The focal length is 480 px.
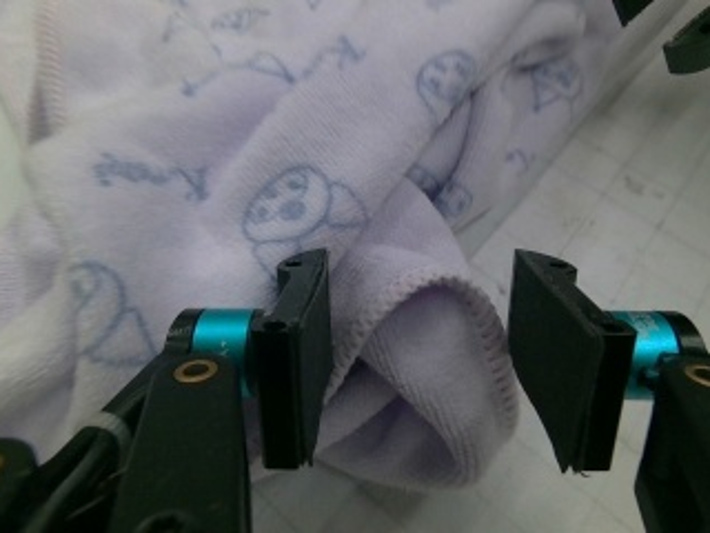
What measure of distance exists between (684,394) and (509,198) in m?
0.125

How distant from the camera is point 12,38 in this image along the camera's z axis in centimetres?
22.6

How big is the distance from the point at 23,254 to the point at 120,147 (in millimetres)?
53

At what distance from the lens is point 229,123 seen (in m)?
0.133

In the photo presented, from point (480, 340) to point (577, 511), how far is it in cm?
6.4

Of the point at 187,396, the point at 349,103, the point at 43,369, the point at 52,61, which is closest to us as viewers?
the point at 187,396

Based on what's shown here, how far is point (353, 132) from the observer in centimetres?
13.0

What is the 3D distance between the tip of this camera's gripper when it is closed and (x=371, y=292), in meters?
0.015

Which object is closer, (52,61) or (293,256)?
(293,256)

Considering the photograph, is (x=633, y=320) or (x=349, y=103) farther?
(x=349, y=103)

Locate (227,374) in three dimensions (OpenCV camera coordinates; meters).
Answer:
(-0.018, 0.015, 0.069)

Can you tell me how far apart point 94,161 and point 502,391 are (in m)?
0.109

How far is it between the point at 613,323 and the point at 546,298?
16mm

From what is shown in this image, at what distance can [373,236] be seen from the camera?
129 mm

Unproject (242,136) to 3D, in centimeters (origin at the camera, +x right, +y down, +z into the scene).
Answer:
(-3.1, -3.6, 13.3)

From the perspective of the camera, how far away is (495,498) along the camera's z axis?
0.133 meters

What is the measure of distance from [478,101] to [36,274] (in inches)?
5.65

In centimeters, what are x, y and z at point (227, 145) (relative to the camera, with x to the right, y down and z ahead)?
(-3.4, -3.3, 13.1)

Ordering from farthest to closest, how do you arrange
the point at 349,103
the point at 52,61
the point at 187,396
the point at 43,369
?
the point at 52,61
the point at 349,103
the point at 43,369
the point at 187,396

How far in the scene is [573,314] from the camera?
0.253ft

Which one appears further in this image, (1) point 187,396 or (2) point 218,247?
(2) point 218,247

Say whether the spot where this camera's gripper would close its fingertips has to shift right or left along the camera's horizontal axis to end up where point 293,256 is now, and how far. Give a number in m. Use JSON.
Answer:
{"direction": "left", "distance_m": 0.028}

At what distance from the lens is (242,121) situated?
13.4 cm

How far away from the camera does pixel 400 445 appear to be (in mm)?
115

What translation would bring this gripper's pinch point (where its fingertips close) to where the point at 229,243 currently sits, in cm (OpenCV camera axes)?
(-4.4, -1.3, 0.2)

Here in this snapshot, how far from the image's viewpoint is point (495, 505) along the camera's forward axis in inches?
5.19

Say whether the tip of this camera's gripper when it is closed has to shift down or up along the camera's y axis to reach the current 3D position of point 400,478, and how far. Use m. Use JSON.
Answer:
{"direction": "down", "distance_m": 0.042}
